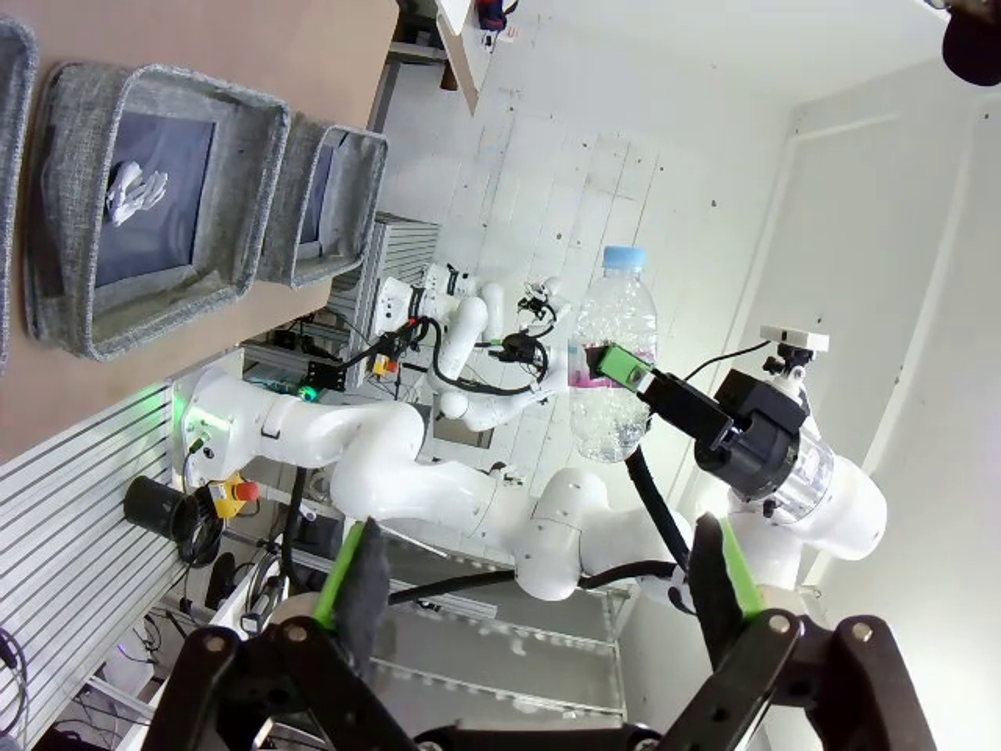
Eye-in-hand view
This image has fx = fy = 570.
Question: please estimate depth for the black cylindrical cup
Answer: 0.734 meters.

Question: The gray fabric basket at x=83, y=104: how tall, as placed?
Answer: 0.084 meters.

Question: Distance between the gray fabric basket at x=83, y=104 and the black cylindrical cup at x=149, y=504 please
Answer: 0.653 meters.

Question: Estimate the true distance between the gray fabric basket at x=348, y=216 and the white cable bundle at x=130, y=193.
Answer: 0.545 meters.

